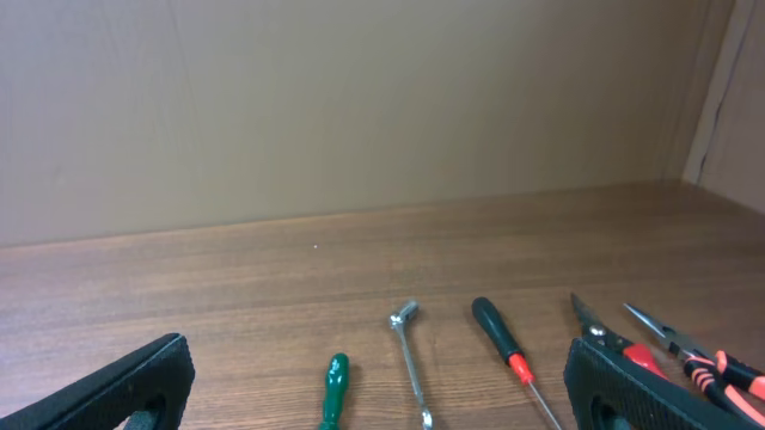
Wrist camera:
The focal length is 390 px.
> If the orange-handled pliers at (718, 374) had been mistakenly moved to exactly where the metal wrench at (404, 314) is, which way would it need to go back in the image, left or right?
A. right
B. left
A
> With a horizontal ruler's zero at the left edge of the photo, which has the larger reading, the green screwdriver at (338, 372) or the orange-handled pliers at (718, 374)?
A. the orange-handled pliers
B. the green screwdriver
A
